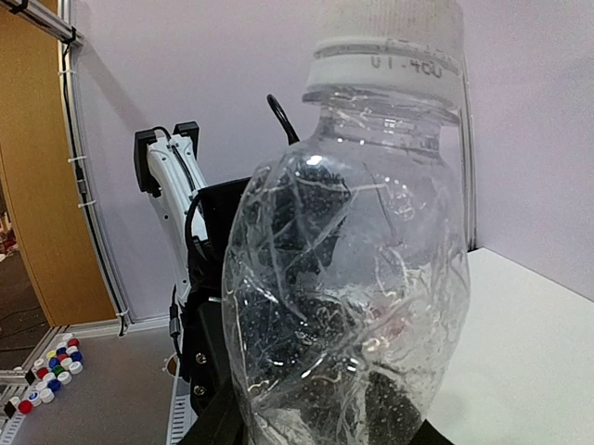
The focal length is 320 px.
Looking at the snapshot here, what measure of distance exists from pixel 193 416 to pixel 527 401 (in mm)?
515

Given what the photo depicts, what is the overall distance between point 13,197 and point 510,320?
195.1 cm

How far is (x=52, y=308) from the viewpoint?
1360 mm

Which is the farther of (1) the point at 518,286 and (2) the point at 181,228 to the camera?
(1) the point at 518,286

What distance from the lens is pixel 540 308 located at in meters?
0.501

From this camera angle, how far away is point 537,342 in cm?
42.1

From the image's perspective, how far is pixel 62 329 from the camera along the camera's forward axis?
0.743m

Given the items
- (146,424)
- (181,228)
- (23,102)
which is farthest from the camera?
(23,102)

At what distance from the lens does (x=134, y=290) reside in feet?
2.448

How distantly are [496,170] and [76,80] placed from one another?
1.089 meters

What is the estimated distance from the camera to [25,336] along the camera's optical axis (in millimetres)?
2444

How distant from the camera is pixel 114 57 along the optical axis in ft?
1.967

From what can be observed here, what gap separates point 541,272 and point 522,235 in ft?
0.358

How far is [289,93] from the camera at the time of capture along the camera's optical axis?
685mm

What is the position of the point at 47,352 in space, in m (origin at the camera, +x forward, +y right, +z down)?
(0.619, -0.632, 0.339)

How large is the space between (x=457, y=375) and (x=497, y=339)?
0.120 meters

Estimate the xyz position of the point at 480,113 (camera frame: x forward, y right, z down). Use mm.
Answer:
(729, 517, -298)

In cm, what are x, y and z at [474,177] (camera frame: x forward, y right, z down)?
(81.7, 53.6, -13.3)

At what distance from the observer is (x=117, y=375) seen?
54.5cm

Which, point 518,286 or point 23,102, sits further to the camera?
point 23,102

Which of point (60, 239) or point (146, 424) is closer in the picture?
point (146, 424)

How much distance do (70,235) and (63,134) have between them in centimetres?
47.4

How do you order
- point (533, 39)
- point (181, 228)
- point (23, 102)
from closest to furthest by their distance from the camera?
point (181, 228), point (533, 39), point (23, 102)
